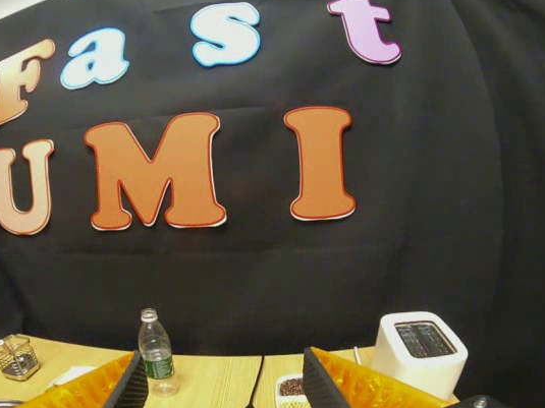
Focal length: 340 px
> Depth estimate for the spot at (x=89, y=111), please. Reply in plain English.
72.5 cm.
> Depth estimate for the spot at (x=127, y=268), please. Reply in plain English.
75.3 cm.
> Depth estimate for the spot at (x=268, y=284), please. Reply in plain English.
76.4 cm.
> Depth estimate for the spot at (x=483, y=177), please. Reply in plain English.
74.8 cm.
> Depth estimate for the spot at (x=38, y=129), please. Reply in plain English.
71.9 cm.
> Depth estimate for the spot at (x=25, y=235), please. Reply in plain English.
73.5 cm.
> Looking at this photo, what's the depth of the spot at (x=379, y=61)? Reply in plain English.
The depth is 74.1 cm.
> I want to know how far the spot at (x=89, y=111) is from the spot at (x=127, y=268). Reply in plain English.
Straight line: 48.6 cm.
